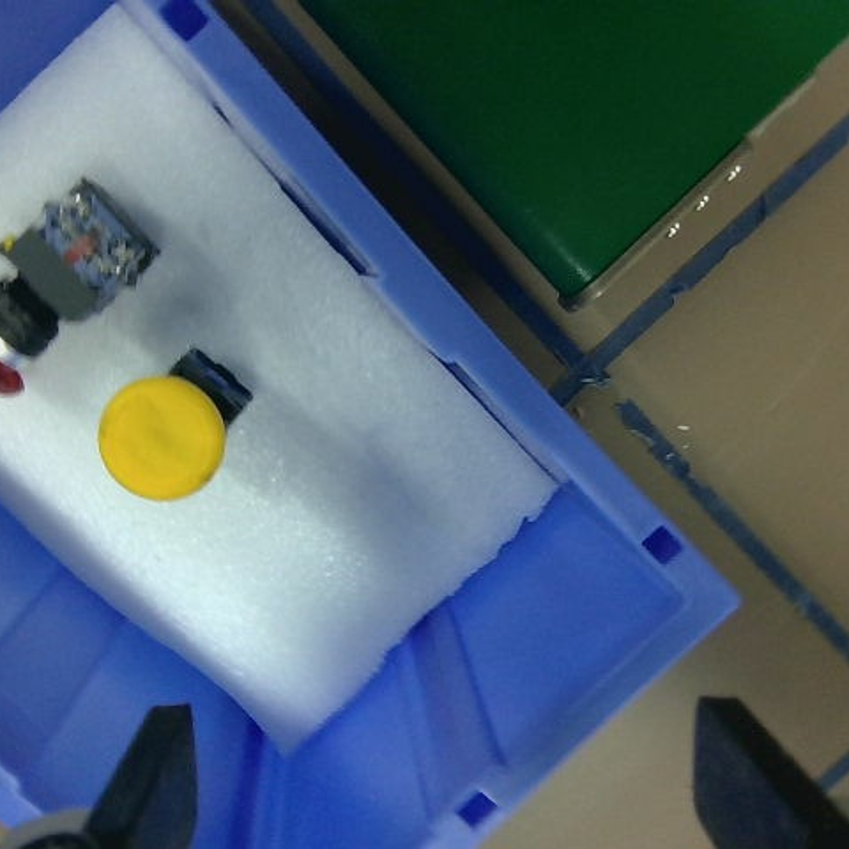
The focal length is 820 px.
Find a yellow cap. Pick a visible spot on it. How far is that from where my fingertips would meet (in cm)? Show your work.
Where the fingertips would meet: at (438, 721), depth ~ 16.0 cm
Yellow cap: at (160, 428), depth ~ 25.7 cm
Ahead = object depth - fingertip depth = 25.7 - 16.0 = 9.7 cm
Right of the fingertips ~ -8.0 cm
Down from the fingertips ~ -5.7 cm
Total distance = sqrt(ahead**2 + right**2 + down**2) = sqrt(9.7**2 + (-8.0)**2 + (-5.7)**2) = 13.8 cm
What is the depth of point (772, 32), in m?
0.27
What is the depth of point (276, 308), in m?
0.32
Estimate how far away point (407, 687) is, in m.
0.33
